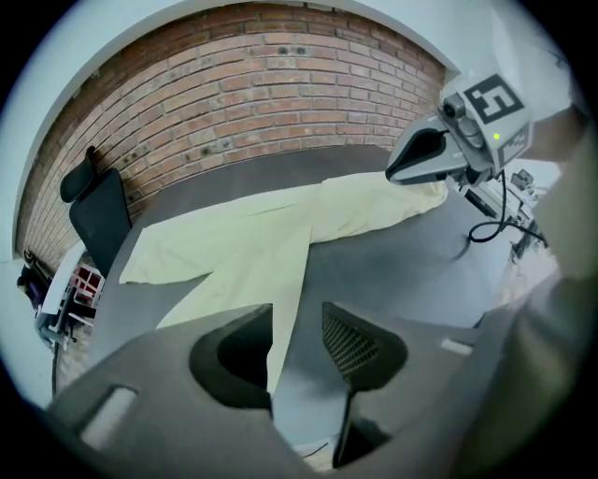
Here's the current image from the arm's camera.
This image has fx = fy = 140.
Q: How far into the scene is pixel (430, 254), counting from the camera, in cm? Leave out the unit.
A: 20.2
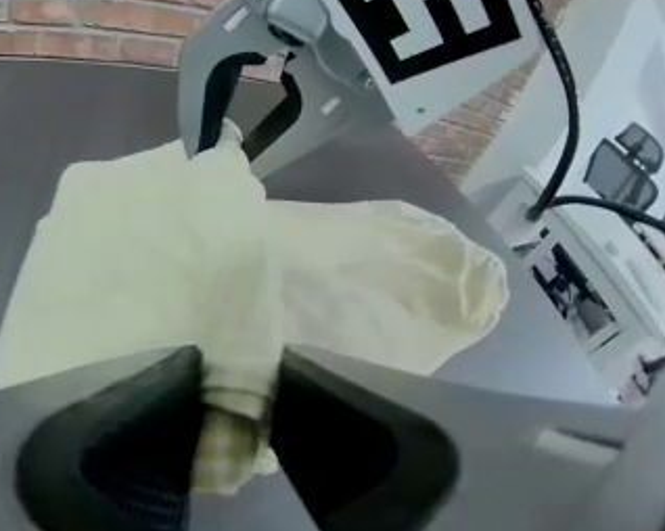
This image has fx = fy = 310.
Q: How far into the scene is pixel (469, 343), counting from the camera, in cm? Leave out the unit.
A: 30.8
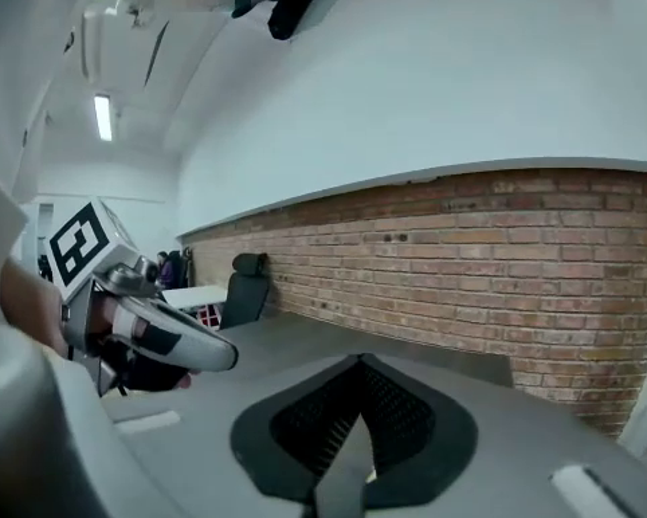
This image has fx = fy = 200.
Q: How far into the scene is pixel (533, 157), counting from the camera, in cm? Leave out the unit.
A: 35.0
